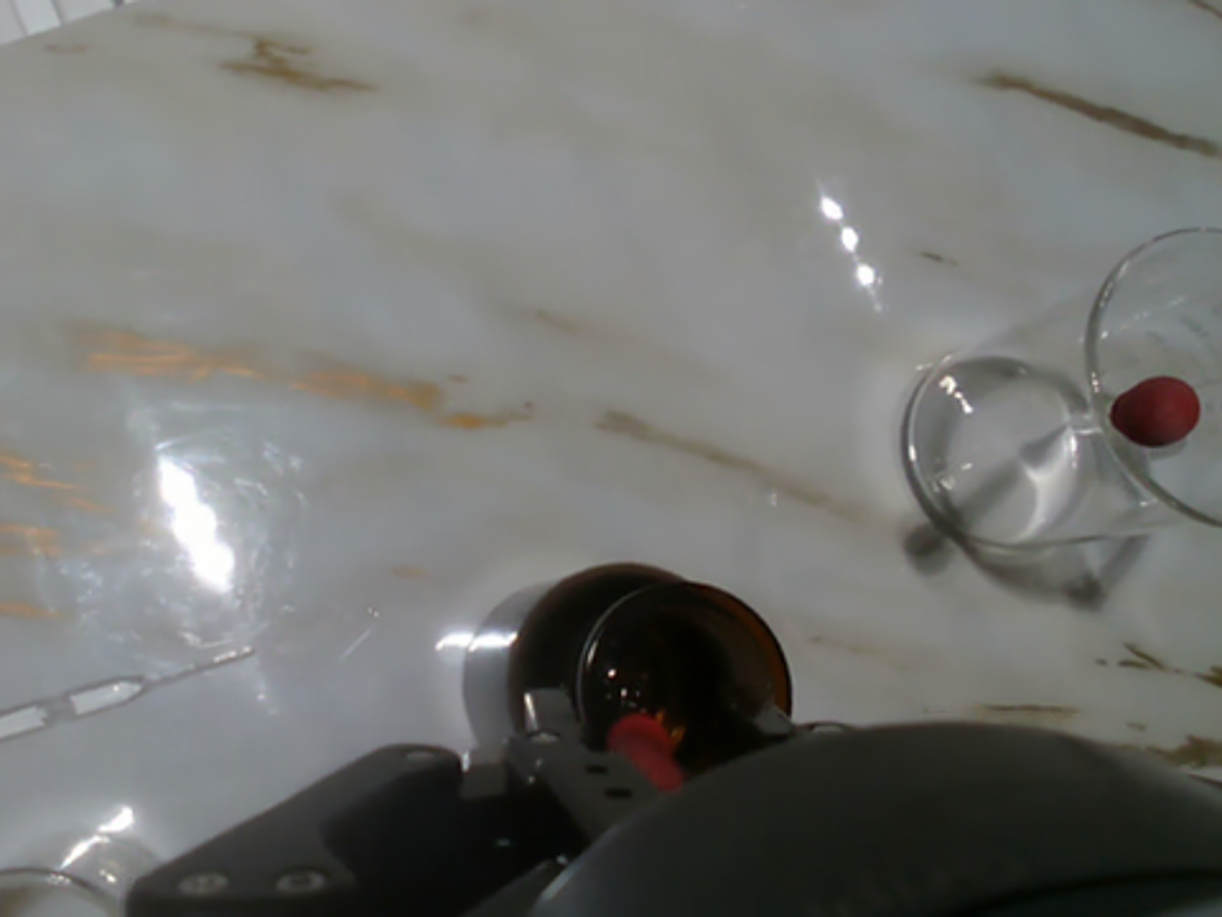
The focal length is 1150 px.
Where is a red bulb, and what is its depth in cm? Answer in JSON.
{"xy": [1159, 406], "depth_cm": 22.6}
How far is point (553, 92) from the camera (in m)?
0.35
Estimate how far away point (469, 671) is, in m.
0.32
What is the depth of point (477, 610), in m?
0.32
